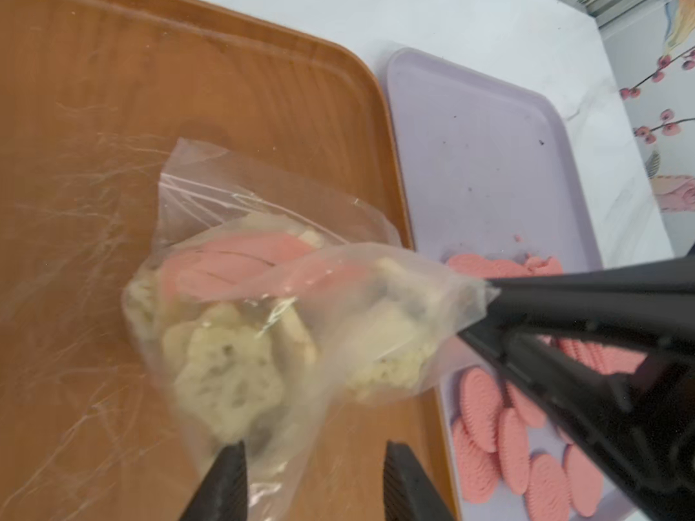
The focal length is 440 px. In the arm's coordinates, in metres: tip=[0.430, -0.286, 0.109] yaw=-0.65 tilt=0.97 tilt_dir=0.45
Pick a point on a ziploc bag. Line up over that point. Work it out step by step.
Ziploc bag: pixel (283, 310)
Going straight down, the gripper lands at: (270, 459)
Error right in the image ~ -0.002 m
Error up in the image ~ 0.035 m
Image right, in the arm's axes = (cos(yaw), sin(yaw)) = (cos(-0.65), sin(-0.65)) = (0.796, -0.605)
Image up, in the arm's axes = (-sin(yaw), cos(yaw)) = (0.605, 0.796)
Move = error right * image right + error up * image up = -0.002 * (0.796, -0.605) + 0.035 * (0.605, 0.796) = (0.020, 0.029) m
Goal = tip + move = (0.430, -0.286) + (0.020, 0.029) = (0.450, -0.257) m
Length of the move = sqrt(0.020**2 + 0.029**2) = 0.035 m
Lined up already (within 0.02 m)? 0.035 >= 0.02, so no
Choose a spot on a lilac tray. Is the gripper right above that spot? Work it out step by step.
Lilac tray: pixel (490, 176)
Going straight down, the gripper lands at: (270, 459)
Error right in the image ~ 0.212 m
Error up in the image ~ 0.160 m
Image right, in the arm's axes = (cos(yaw), sin(yaw)) = (cos(-0.65), sin(-0.65)) = (0.796, -0.605)
Image up, in the arm's axes = (-sin(yaw), cos(yaw)) = (0.605, 0.796)
Move = error right * image right + error up * image up = 0.212 * (0.796, -0.605) + 0.160 * (0.605, 0.796) = (0.266, -0.001) m
Goal = tip + move = (0.430, -0.286) + (0.266, -0.001) = (0.696, -0.287) m
Length of the move = sqrt(0.266**2 + (-0.001)**2) = 0.266 m
Lined up (within 0.02 m)? 0.266 >= 0.02, so no
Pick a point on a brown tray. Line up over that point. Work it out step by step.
Brown tray: pixel (20, 490)
Going straight down, the gripper lands at: (270, 459)
Error right in the image ~ -0.052 m
Error up in the image ~ -0.012 m
Image right, in the arm's axes = (cos(yaw), sin(yaw)) = (cos(-0.65), sin(-0.65)) = (0.796, -0.605)
Image up, in the arm's axes = (-sin(yaw), cos(yaw)) = (0.605, 0.796)
Move = error right * image right + error up * image up = -0.052 * (0.796, -0.605) + (-0.012) * (0.605, 0.796) = (-0.049, 0.022) m
Goal = tip + move = (0.430, -0.286) + (-0.049, 0.022) = (0.381, -0.264) m
Length of the move = sqrt((-0.049)**2 + 0.022**2) = 0.054 m
Lined up already (within 0.02 m)? 0.054 >= 0.02, so no
